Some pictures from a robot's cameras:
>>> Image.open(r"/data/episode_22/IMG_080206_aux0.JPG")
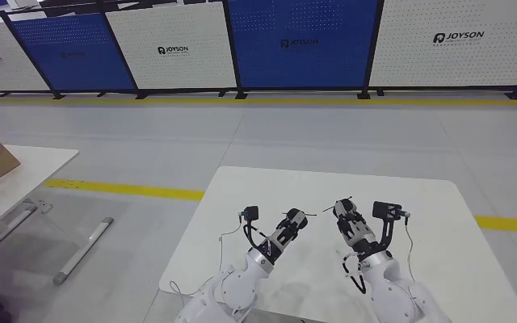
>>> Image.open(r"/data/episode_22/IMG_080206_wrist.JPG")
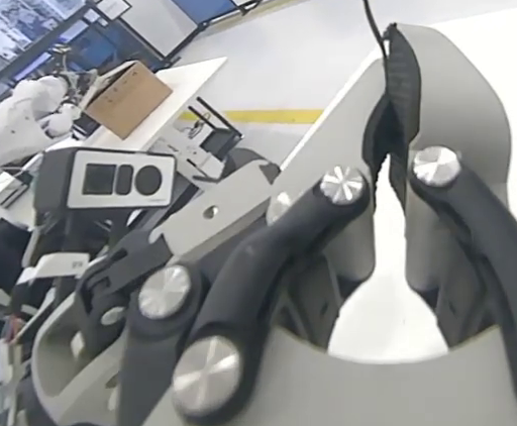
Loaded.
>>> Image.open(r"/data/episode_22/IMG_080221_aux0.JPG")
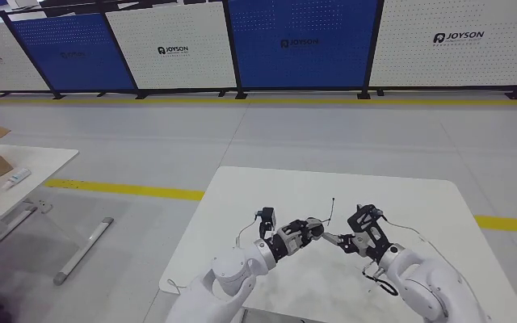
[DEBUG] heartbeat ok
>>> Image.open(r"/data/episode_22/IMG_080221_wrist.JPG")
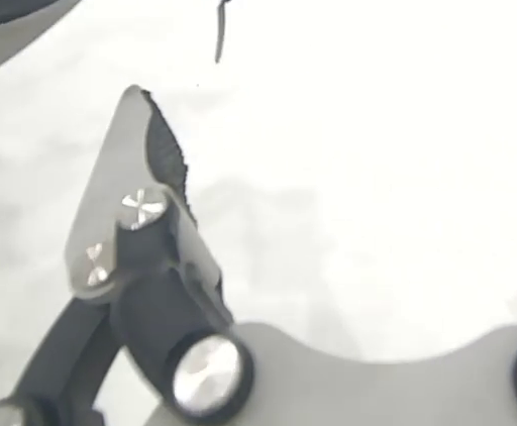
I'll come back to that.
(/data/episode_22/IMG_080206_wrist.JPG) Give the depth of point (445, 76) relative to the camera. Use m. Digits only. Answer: 0.093
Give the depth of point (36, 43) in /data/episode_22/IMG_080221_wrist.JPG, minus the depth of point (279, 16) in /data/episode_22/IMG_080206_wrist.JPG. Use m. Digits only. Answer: -3.272
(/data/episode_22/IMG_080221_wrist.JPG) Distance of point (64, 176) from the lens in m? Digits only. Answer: 0.329
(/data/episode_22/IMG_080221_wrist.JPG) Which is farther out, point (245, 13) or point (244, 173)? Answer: point (245, 13)
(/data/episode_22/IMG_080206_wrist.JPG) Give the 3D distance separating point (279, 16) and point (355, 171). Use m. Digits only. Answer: 3.912
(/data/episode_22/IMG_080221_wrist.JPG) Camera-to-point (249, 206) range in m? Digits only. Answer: 0.300
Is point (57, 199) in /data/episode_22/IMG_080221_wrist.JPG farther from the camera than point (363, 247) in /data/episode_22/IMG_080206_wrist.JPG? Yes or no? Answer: yes
